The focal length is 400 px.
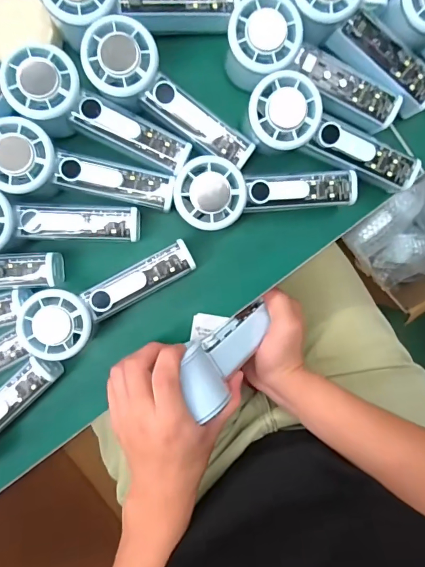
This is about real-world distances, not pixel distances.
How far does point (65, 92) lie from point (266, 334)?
0.272 m

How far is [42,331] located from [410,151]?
0.364 m

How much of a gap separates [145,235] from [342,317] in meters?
0.274

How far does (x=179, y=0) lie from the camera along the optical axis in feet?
1.059

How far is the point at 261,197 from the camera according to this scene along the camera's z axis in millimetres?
327

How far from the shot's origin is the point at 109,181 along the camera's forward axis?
1.073 feet

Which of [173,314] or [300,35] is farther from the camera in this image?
[173,314]

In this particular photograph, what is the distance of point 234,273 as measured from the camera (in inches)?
14.86

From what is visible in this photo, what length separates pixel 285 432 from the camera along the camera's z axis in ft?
1.447

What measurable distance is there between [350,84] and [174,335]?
0.271 meters

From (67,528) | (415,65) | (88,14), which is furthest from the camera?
(67,528)

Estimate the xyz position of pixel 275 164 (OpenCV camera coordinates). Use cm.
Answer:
(5.7, -10.8, 35.9)

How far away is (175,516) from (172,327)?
16.1cm

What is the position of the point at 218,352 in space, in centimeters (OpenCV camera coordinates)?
(0.6, 6.4, 36.5)

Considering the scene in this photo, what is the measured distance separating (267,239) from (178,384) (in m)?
0.161

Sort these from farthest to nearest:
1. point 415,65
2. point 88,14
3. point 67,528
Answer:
point 67,528 > point 415,65 > point 88,14

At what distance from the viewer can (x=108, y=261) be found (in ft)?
1.245

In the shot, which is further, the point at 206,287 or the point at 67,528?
the point at 67,528

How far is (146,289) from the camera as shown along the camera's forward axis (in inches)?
13.49

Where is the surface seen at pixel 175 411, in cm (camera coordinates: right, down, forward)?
(-2.9, 9.9, 30.6)

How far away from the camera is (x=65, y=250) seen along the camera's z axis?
371 mm

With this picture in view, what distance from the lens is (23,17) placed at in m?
0.333
